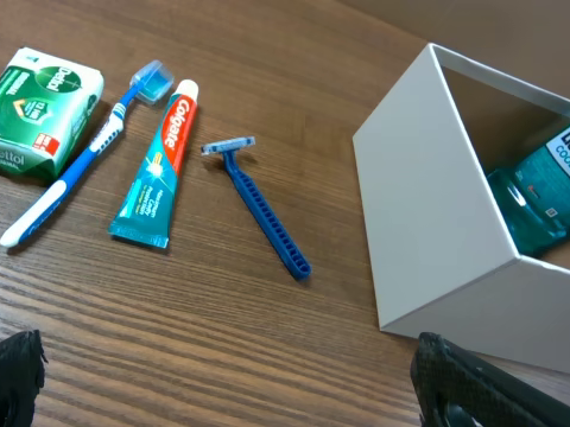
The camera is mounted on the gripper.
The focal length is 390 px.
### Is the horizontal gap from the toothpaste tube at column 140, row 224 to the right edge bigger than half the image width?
yes

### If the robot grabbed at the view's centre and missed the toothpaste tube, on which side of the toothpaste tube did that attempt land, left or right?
right

